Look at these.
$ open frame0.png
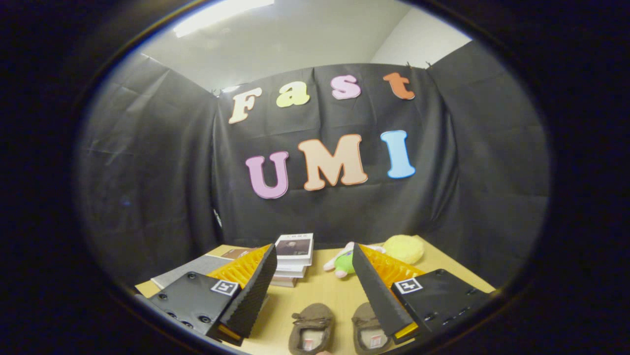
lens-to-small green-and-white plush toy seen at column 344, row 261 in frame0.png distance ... 19.7 inches.
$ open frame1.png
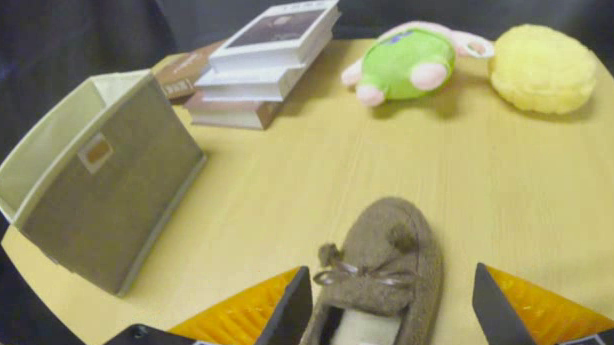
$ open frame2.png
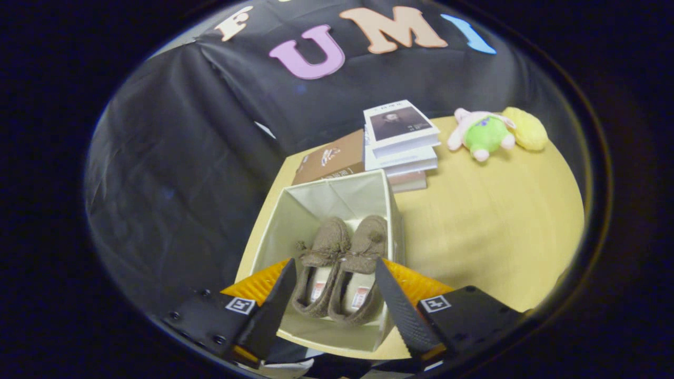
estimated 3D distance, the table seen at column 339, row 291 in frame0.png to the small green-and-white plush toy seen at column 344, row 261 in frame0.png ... 5.1 inches.
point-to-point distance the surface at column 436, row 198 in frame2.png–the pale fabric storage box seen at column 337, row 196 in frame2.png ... 9.0 inches.
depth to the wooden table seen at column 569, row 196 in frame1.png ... 10.6 inches.
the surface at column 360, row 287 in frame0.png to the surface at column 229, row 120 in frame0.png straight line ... 57.1 inches.
